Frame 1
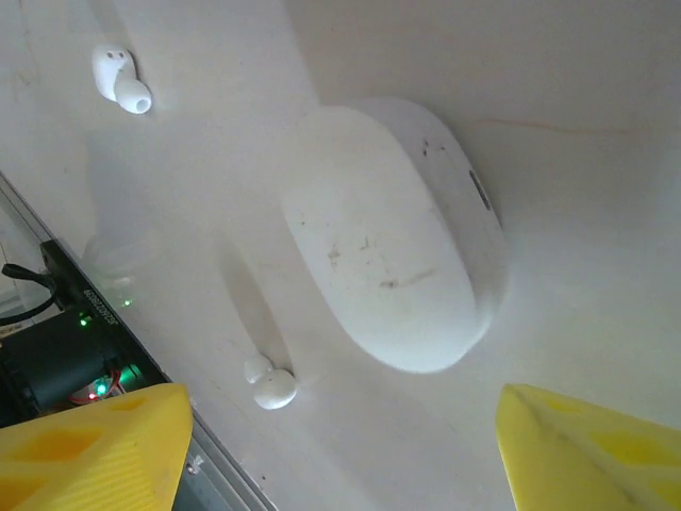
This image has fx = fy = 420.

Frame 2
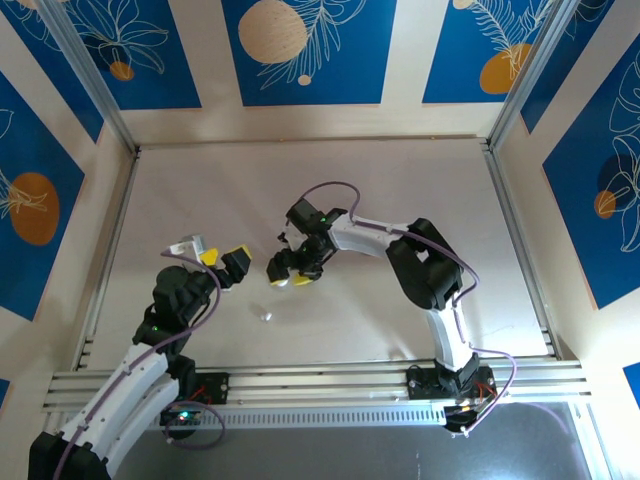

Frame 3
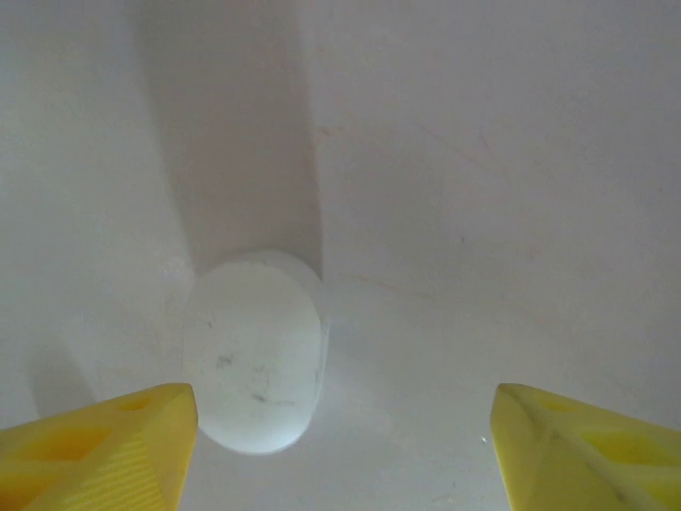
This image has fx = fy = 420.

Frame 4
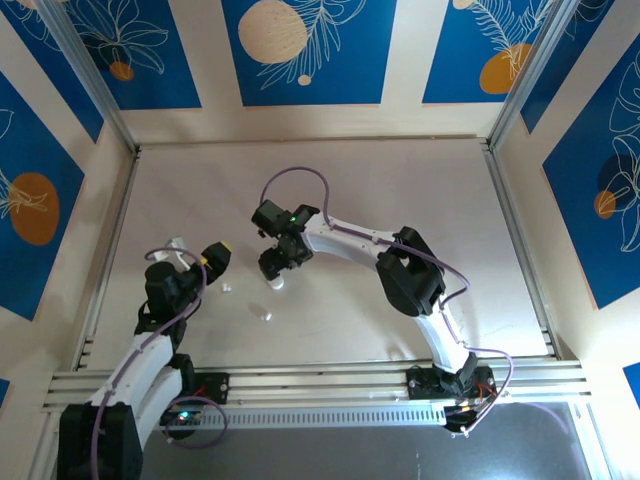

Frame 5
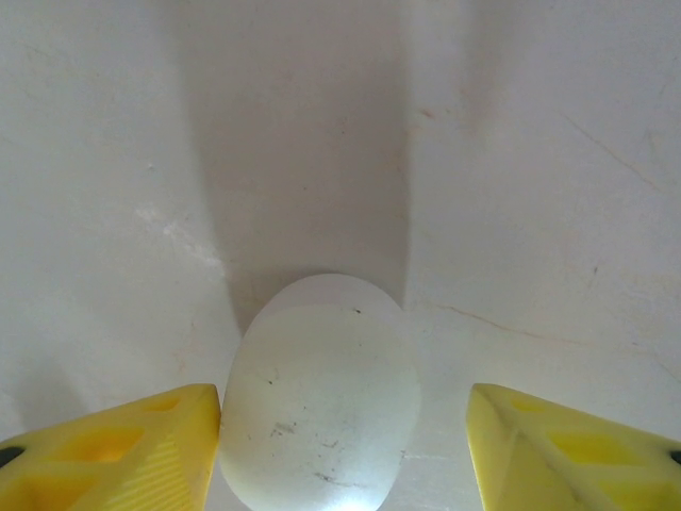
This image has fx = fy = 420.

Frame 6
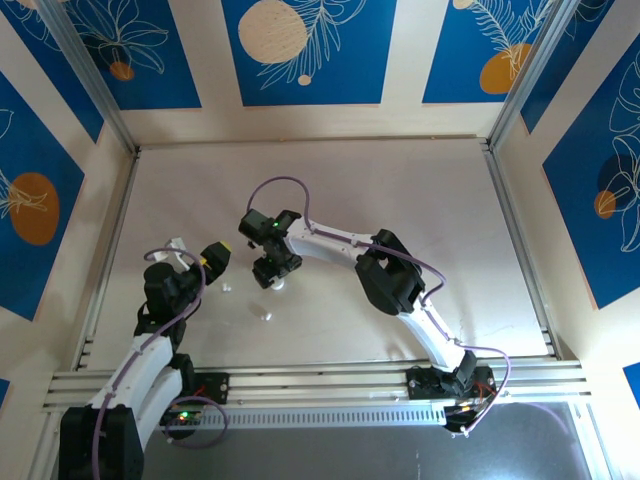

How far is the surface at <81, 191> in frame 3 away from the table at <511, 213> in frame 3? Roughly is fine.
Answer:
approximately 14 centimeters
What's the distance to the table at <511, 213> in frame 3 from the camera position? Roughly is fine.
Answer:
approximately 12 centimeters
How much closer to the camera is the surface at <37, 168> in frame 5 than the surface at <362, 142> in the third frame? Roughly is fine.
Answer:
2 centimeters
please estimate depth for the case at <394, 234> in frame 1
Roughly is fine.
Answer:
approximately 8 centimeters
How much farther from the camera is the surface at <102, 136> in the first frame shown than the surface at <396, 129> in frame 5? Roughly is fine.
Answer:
12 centimeters
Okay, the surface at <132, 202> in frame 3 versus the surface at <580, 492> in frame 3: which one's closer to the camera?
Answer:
the surface at <580, 492> in frame 3
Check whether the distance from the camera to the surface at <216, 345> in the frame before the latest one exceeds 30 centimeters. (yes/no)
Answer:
no
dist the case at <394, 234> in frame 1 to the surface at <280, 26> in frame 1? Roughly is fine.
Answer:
approximately 7 centimeters
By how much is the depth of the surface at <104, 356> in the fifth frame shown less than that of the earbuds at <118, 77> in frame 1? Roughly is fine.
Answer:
4 centimeters
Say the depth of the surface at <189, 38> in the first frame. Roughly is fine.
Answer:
approximately 14 centimeters
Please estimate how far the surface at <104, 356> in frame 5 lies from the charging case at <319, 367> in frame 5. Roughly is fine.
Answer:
approximately 7 centimeters
